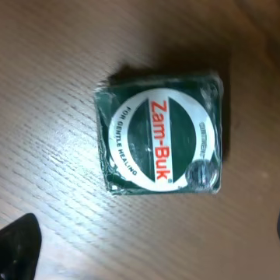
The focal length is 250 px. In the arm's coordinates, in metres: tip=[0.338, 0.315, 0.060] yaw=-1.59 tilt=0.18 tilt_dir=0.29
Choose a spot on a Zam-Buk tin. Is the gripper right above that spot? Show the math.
Zam-Buk tin: pixel (160, 134)
Going straight down, the gripper lands at: (156, 186)
Error right in the picture ~ 0.001 m
Error up in the picture ~ 0.029 m
Picture right, in the arm's axes = (cos(yaw), sin(yaw)) = (cos(-1.59), sin(-1.59)) = (-0.019, -1.000)
Picture up, in the arm's axes = (-sin(yaw), cos(yaw)) = (1.000, -0.019)
Move = error right * picture right + error up * picture up = 0.001 * (-0.019, -1.000) + 0.029 * (1.000, -0.019) = (0.029, -0.002) m
Target = tip + move = (0.338, 0.315) + (0.029, -0.002) = (0.367, 0.313) m
Distance to move = sqrt(0.029**2 + (-0.002)**2) = 0.029 m
Lined up (within 0.02 m)? 0.029 >= 0.02, so no
